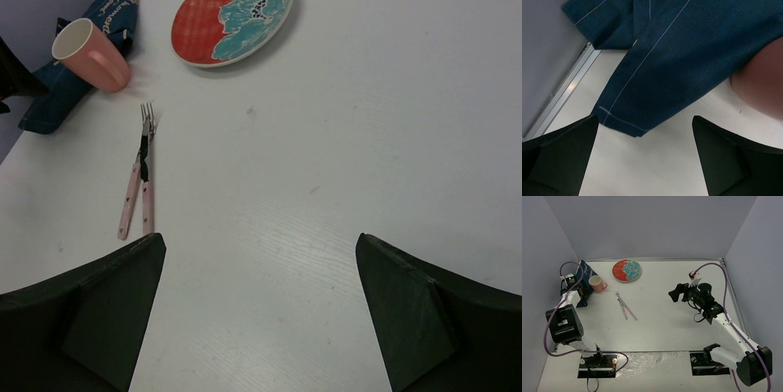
tool tip to the cutlery at [146, 196] along axis ... 8.3 in
lateral gap to the cutlery at [146, 196] ... 6.2 in left
